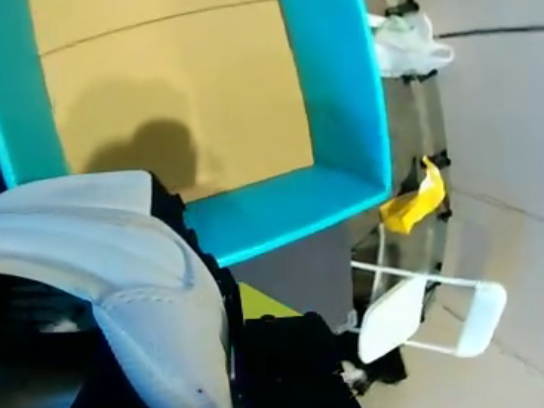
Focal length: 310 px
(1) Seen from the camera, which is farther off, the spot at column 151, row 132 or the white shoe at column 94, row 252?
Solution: spot at column 151, row 132
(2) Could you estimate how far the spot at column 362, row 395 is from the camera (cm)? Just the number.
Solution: 194.4
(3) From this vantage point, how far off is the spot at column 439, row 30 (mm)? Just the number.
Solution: 1128
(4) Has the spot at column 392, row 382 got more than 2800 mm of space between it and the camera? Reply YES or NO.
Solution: NO.
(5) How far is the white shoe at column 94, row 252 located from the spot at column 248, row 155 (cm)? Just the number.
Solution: 29.7
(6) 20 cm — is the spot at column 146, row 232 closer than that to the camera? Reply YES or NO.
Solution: YES.
